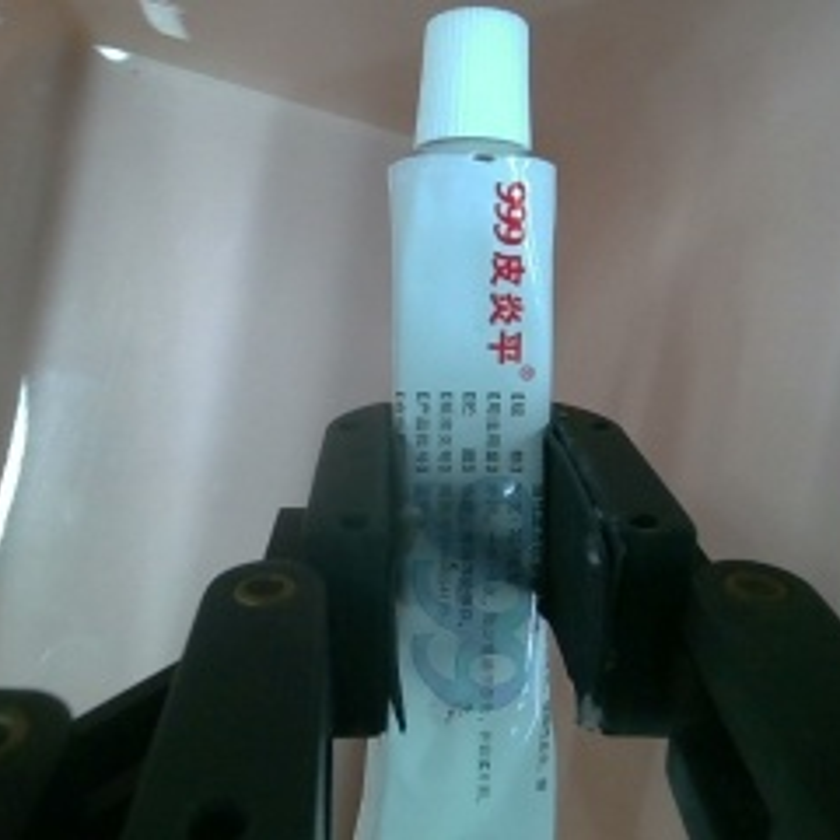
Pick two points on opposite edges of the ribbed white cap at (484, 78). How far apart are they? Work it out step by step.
Real size ≈ 1.3 cm
Opposite edges: (425, 78), (526, 78)
Size in pixels = 526 - 425 = 101 px
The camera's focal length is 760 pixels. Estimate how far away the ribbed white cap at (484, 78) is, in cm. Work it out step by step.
Depth = focal length · real size / size in pixels = 760 · 1.3 / 101 = 9.8 cm
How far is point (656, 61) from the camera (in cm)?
13.9
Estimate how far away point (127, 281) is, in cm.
18.9
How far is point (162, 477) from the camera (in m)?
0.19
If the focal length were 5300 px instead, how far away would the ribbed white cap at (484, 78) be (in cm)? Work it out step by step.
Depth = focal length · real size / size in pixels = 5300 · 1.3 / 101 = 68.2 cm
